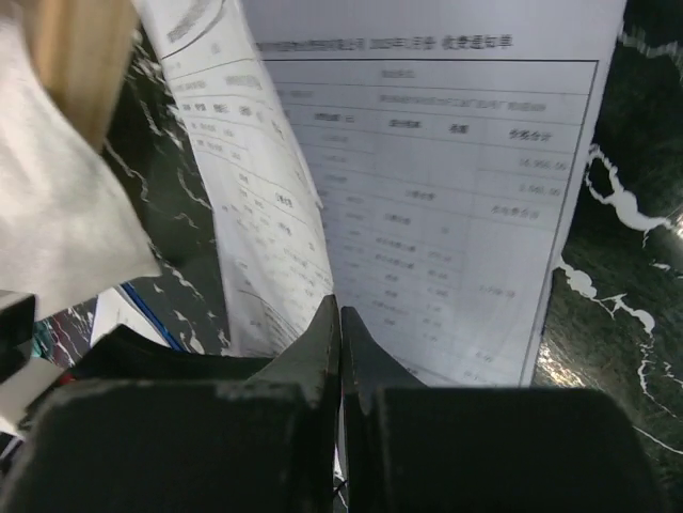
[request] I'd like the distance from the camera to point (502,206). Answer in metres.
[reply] 0.181 metres
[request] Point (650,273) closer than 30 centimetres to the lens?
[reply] Yes
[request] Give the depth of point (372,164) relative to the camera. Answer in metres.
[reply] 0.211 metres
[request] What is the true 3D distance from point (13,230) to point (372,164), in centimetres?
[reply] 28.7 centimetres
